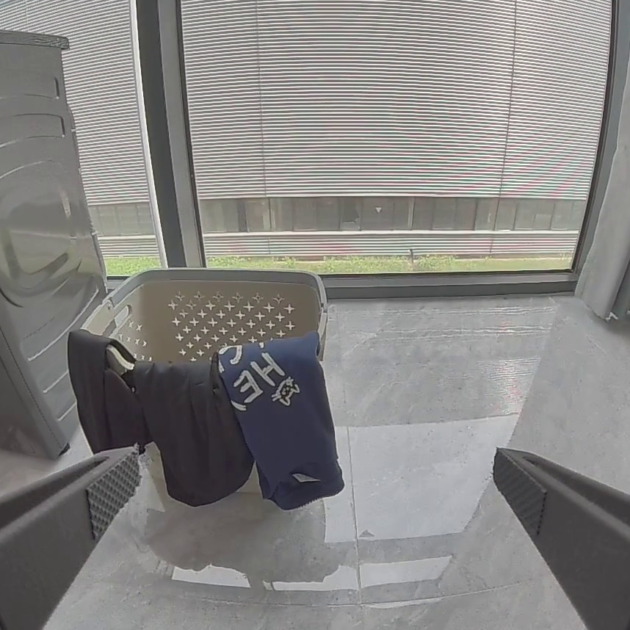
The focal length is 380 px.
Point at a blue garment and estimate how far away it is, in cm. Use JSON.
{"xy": [273, 385], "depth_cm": 46.5}
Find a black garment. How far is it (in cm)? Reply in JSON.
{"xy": [190, 420], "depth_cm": 48.9}
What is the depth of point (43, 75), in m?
0.626
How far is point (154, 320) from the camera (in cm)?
74.2
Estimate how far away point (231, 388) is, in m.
0.467
